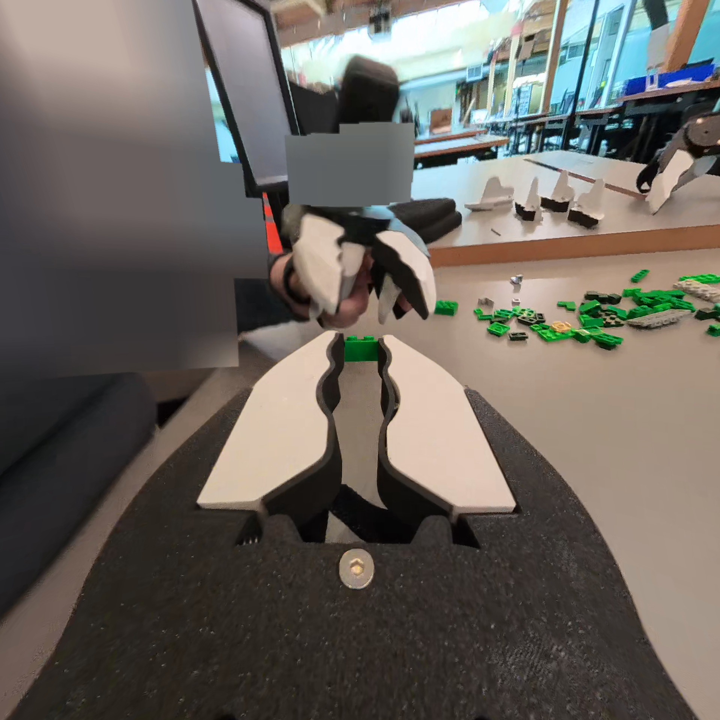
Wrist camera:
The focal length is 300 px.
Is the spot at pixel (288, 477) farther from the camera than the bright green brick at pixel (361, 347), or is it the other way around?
bright green brick at pixel (361, 347)

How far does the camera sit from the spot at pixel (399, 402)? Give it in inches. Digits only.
3.5

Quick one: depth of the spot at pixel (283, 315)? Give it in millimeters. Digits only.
319

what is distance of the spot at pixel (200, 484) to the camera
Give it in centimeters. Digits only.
6.6

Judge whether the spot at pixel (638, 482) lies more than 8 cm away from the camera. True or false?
true

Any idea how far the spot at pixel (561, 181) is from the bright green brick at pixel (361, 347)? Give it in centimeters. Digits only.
60.4

